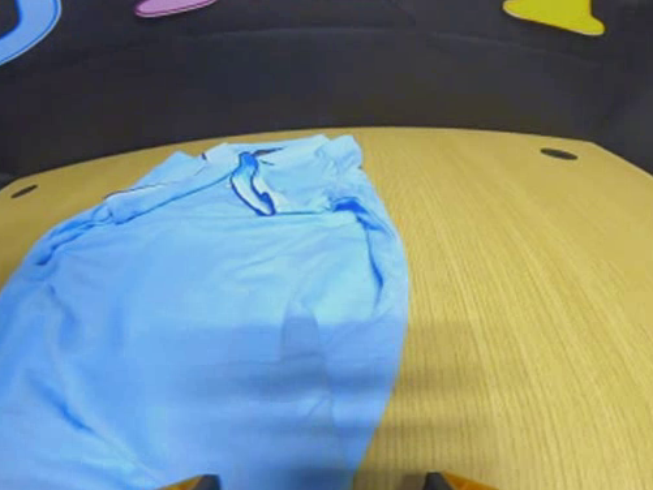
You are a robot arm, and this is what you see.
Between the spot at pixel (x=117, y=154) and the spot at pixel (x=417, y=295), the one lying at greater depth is the spot at pixel (x=117, y=154).
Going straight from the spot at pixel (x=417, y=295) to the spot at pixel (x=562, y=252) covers 0.15 m.
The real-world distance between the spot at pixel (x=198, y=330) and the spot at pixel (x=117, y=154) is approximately 0.64 m.
